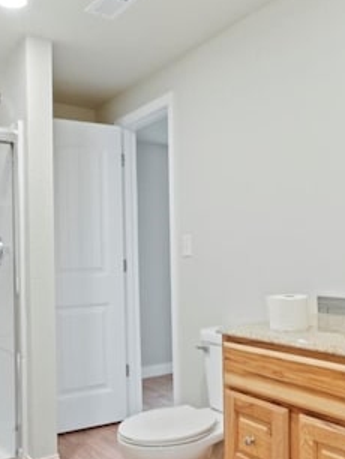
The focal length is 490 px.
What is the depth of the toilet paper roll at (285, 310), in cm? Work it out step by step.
Endpoints: (267, 312), (309, 312)
Real size ≈ 14.4 cm
Size in the image = 309 - 267 = 42 px
Distance = focal length · real size / size in the image = 490 · 14.4 / 42 = 168.0 cm
